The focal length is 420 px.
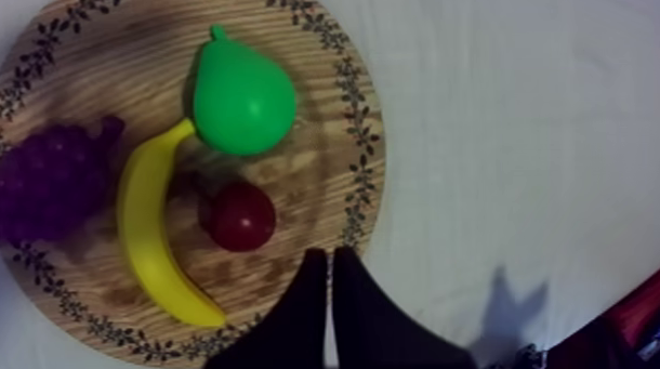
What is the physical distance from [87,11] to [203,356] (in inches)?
11.55

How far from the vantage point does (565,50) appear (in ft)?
1.53

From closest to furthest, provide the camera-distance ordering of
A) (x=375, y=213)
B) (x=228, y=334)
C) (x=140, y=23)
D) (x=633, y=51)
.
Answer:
1. (x=140, y=23)
2. (x=228, y=334)
3. (x=375, y=213)
4. (x=633, y=51)

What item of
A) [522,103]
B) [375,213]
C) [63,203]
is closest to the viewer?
[63,203]

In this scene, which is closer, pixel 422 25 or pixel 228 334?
pixel 228 334

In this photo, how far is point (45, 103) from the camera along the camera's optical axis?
0.25m

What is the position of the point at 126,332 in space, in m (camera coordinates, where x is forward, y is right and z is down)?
(0.297, -0.166, 0.121)

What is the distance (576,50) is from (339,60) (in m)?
0.37

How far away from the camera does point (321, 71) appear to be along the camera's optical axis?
333 mm

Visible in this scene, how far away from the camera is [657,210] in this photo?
0.63 meters

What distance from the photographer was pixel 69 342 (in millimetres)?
284

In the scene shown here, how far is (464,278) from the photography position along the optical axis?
0.43 m

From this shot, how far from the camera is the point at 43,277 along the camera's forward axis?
26.6 cm

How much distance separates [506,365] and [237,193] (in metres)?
0.44

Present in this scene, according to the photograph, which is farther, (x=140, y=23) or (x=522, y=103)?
(x=522, y=103)

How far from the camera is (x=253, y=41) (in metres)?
0.31

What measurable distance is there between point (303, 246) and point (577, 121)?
402 millimetres

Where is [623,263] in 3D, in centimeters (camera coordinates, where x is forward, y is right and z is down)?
(58.9, 51.3, 13.7)

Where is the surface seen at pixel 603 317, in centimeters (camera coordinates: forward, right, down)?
(60.3, 48.8, 23.7)

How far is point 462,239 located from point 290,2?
288mm

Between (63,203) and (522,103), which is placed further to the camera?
(522,103)

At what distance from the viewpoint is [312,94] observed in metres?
0.33

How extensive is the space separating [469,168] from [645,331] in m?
0.64
